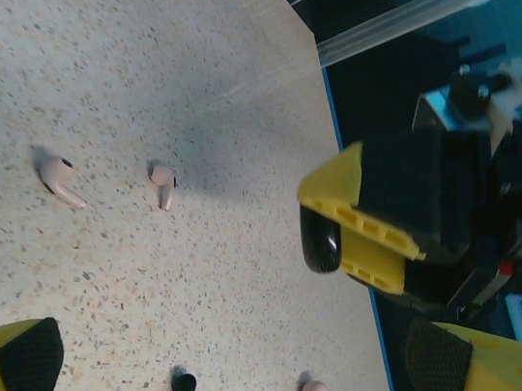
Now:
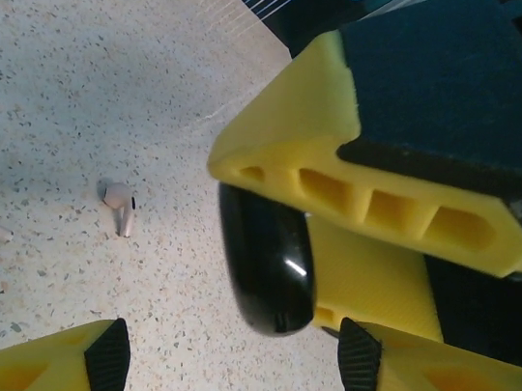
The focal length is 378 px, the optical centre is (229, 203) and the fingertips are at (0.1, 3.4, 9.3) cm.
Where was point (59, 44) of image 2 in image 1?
[119, 37]
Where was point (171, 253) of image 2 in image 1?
[199, 226]
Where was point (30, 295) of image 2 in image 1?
[96, 252]
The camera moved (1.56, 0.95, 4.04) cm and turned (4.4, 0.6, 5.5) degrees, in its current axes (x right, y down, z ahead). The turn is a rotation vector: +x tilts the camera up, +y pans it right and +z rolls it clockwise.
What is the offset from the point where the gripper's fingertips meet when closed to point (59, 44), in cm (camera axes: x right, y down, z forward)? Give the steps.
Match in image 1: (119, 37)
Lens distortion: small
Corrected for the turn = (119, 37) rotated by (-4.4, -0.6, -5.5) degrees = (104, 81)
Shift in x = 104 - 59 = 45 px
Pixels from centre = 104 - 229 = -125 px
Depth = (focal length × move right - pixels from centre × move ahead) / shift = (378 × 1.56 - (-125) × 4.04) / 45 = (589.68 - (-505)) / 45 = 1094.68 / 45 = 24.3 cm
Right of the camera ≈ -11.1 cm
Down from the camera ≈ -10.4 cm
Offset = (right, down, depth) - fingertips = (-11.1, -10.4, 24.3) - (0.1, 3.4, 9.3) = (-11.2, -13.8, 15.0) cm
Between the fingers? no
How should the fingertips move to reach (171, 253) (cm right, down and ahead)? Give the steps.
Match in image 1: (199, 226)
Lens distortion: small
Corrected for the turn = (199, 226) rotated by (-4.4, -0.6, -5.5) degrees = (199, 258)
Shift in x = 199 - 171 = 28 px
Pixels from centre = 199 - 229 = -30 px
Depth = (focal length × move right - pixels from centre × move ahead) / shift = (378 × 1.56 - (-30) × 4.04) / 28 = (589.68 - (-121.2)) / 28 = 710.88 / 28 = 25.4 cm
Right of the camera = (x - centre x) × depth / focal length = (171 - 229) × 25.4 / 378 = -3.9 cm
Down from the camera = (y - centre y) × depth / focal length = (253 - 203) × 25.4 / 378 = 3.4 cm
Offset = (right, down, depth) - fingertips = (-3.9, 3.4, 25.4) - (0.1, 3.4, 9.3) = (-4.0, 0.0, 16.1) cm
Between the fingers? no
